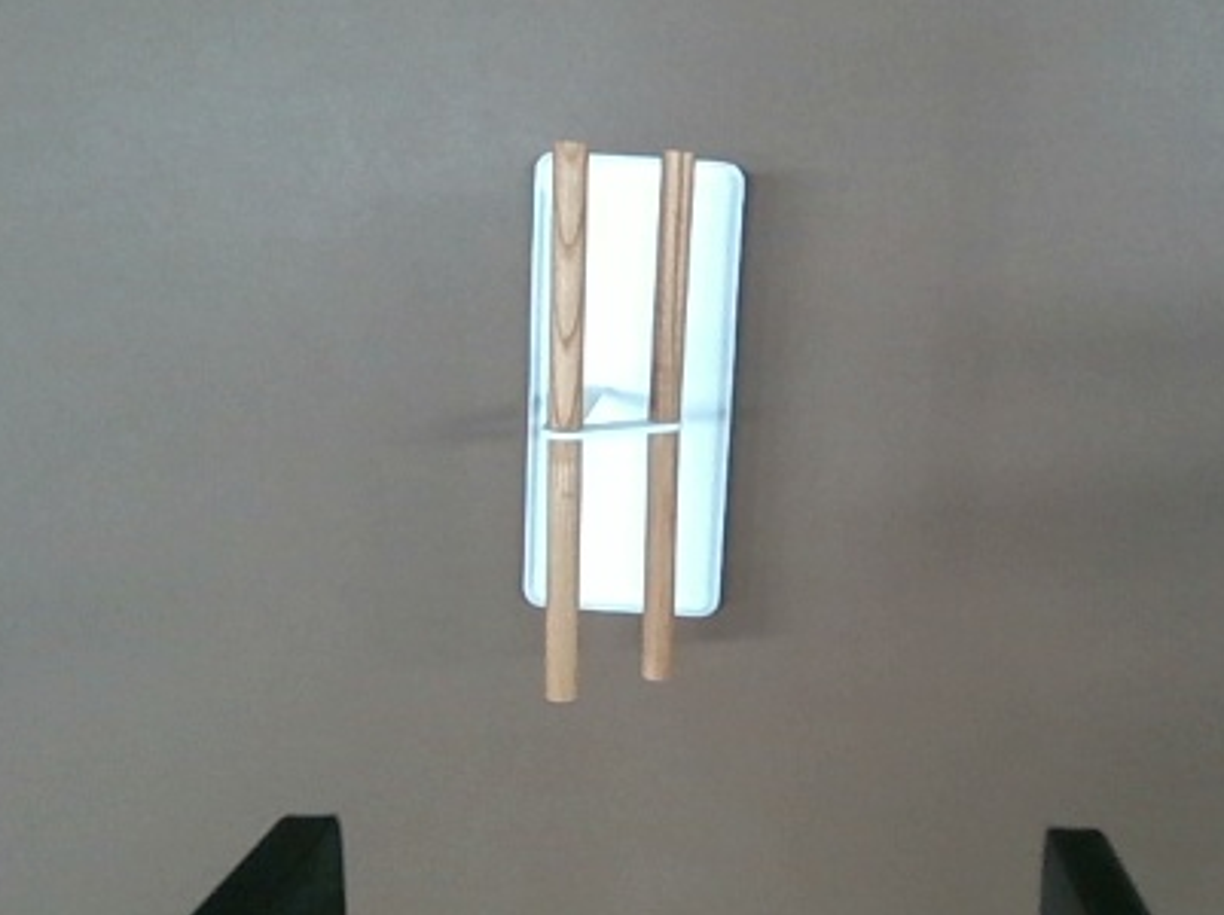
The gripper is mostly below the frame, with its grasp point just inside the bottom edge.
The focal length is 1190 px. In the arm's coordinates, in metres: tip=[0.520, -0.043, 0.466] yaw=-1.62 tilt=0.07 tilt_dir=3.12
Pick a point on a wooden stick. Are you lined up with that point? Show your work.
Wooden stick: pixel (676, 187)
Where the gripper would land: (748, 425)
Error right in the image ≈ -0.026 m
Error up in the image ≈ 0.118 m
Image right, in the arm's axes = (cos(yaw), sin(yaw)) = (cos(-1.62), sin(-1.62)) = (-0.049, -0.999)
Image up, in the arm's axes = (-sin(yaw), cos(yaw)) = (0.999, -0.049)
Move = error right * image right + error up * image up = -0.026 * (-0.049, -0.999) + 0.118 * (0.999, -0.049) = (0.119, 0.020) m
Goal = tip + move = (0.520, -0.043) + (0.119, 0.020) = (0.639, -0.023) m
Distance to move = sqrt(0.119^2 + 0.020^2) = 0.121 m
Lined up (within 0.02 m)? 0.121 >= 0.02, so no
